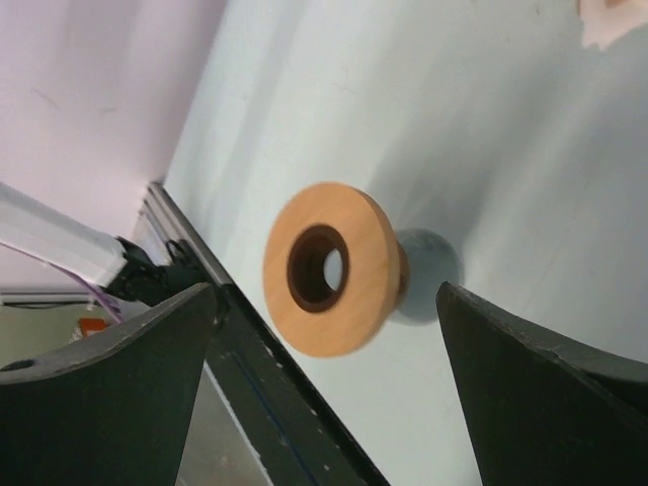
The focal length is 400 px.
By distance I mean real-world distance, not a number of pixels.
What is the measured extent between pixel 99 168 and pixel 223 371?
48.4cm

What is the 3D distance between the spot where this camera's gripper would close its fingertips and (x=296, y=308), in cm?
13.6

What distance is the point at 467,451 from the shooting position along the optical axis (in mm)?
331

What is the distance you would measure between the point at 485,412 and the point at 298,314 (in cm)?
18.5

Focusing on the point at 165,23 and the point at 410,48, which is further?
the point at 165,23

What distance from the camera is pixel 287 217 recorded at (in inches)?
11.74

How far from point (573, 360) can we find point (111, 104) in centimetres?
83.4

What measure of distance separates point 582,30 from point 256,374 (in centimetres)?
50.1

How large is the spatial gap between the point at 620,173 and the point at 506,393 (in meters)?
0.26

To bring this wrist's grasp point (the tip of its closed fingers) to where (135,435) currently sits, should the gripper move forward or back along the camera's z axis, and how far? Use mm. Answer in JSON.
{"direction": "back", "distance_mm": 60}

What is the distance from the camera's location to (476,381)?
0.366ft

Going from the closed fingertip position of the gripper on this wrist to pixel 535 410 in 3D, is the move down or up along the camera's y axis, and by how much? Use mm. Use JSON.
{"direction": "down", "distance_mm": 17}

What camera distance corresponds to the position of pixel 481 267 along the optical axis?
1.106 ft

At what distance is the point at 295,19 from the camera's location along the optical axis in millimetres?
546

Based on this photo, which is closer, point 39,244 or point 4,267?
point 39,244

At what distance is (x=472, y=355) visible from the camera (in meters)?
0.12

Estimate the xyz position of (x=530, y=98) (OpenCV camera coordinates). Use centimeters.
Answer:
(16.5, -12.0, 32.1)

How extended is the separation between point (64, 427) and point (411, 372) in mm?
344

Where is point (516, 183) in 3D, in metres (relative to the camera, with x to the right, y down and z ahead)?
(0.154, -0.051, 0.323)

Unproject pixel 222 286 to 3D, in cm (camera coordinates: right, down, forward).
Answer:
(-16.2, 6.2, 60.5)

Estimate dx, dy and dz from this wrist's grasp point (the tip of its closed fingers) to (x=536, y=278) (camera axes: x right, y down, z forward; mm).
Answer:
(163, 9, 157)

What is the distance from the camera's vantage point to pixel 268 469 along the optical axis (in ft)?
1.62

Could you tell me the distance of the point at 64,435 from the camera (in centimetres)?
6.6

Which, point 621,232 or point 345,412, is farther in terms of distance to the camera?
point 345,412

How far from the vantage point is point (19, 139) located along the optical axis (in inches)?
26.33

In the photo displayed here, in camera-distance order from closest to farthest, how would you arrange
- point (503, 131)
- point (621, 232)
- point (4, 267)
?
point (621, 232) → point (503, 131) → point (4, 267)

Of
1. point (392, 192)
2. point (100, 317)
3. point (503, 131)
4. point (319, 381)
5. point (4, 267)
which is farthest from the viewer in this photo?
point (100, 317)
